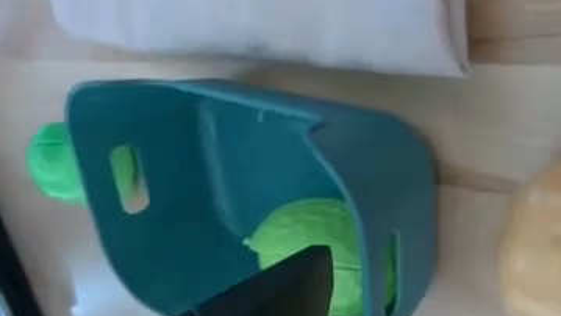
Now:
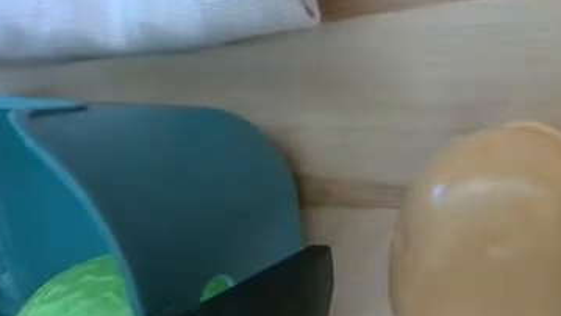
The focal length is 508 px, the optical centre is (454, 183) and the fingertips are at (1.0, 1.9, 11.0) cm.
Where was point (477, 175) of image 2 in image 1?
[559, 191]
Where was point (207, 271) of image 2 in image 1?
[389, 227]
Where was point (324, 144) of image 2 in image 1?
[457, 144]
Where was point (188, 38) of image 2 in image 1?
[380, 68]
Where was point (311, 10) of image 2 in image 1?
[463, 65]
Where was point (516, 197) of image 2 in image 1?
out of view
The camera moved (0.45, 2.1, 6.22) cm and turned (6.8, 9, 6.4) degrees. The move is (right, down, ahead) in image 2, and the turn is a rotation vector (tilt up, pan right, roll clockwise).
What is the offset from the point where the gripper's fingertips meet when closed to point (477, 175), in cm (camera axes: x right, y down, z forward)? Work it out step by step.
Same point in image 1: (559, 191)
Lens distortion: small
With the camera's turn undone = (559, 191) rotated by (-6.8, -9, -6.4) degrees = (482, 244)
Parallax in y = 244 - 175 = 69 px
Pixels from centre = 244 - 183 = 61 px
Depth = (focal length * move down - pixels from centre * move ahead) / parallax = (508 * 2.1 - 61 * 6.22) / 69 = (1066.8 - 379.42) / 69 = 687.38 / 69 = 10.0 cm
Right of the camera = (x - centre x) * depth / focal length = (477 - 454) * 10.0 / 508 = 0.5 cm
Down from the camera = (y - centre y) * depth / focal length = (175 - 183) * 10.0 / 508 = -0.2 cm
Offset = (right, down, depth) - fingertips = (0.5, -0.2, 10.0) - (1.0, 1.9, 11.0) = (-0.5, -2.1, -1.0) cm
Between the fingers? no
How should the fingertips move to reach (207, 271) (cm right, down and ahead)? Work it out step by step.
Same point in image 1: (389, 227)
Lens distortion: small
With the camera's turn undone = (389, 227) rotated by (-6.8, -9, -6.4) degrees = (313, 303)
Parallax in x = 313 - 207 = 106 px
Pixels from centre = 313 - 454 = -141 px
Depth = (focal length * move right - pixels from centre * move ahead) / parallax = (508 * 0.45 - (-141) * 6.22) / 106 = (228.6 - (-877.02)) / 106 = 1105.62 / 106 = 10.4 cm
Right of the camera = (x - centre x) * depth / focal length = (207 - 454) * 10.4 / 508 = -5.1 cm
Down from the camera = (y - centre y) * depth / focal length = (271 - 183) * 10.4 / 508 = 1.8 cm
Offset = (right, down, depth) - fingertips = (-5.1, 1.8, 10.4) - (1.0, 1.9, 11.0) = (-6.1, -0.1, -0.6) cm
Between the fingers? no
